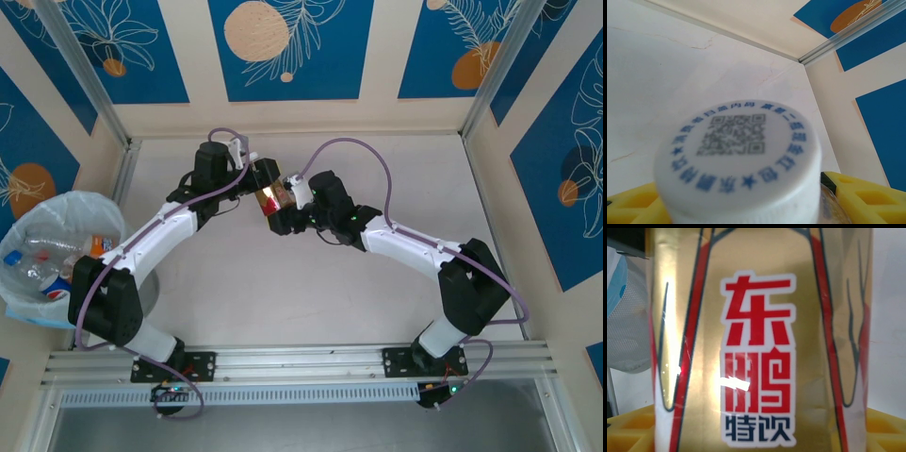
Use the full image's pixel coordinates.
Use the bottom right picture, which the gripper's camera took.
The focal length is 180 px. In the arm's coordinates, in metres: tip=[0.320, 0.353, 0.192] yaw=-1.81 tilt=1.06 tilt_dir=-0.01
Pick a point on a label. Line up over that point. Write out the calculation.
Label: pixel (761, 344)
Spot straight below the gripper: (758, 405)
Error right in the picture ≈ 0.021 m
Error up in the picture ≈ 0.005 m
Picture right, in the arm's axes = (cos(yaw), sin(yaw)) = (cos(-1.81), sin(-1.81)) = (-0.237, -0.972)
Picture up, in the arm's axes = (-sin(yaw), cos(yaw)) = (0.972, -0.237)
Move = error right × picture right + error up × picture up = 0.021 × (-0.237, -0.972) + 0.005 × (0.972, -0.237) = (0.000, -0.022) m
New position = tip + move = (0.320, 0.353) + (0.000, -0.022) = (0.320, 0.331) m
Length of the move = √(0.000² + (-0.022)²) = 0.022 m
Lined up before the move (within 0.02 m)? 0.022 ≥ 0.02, so no
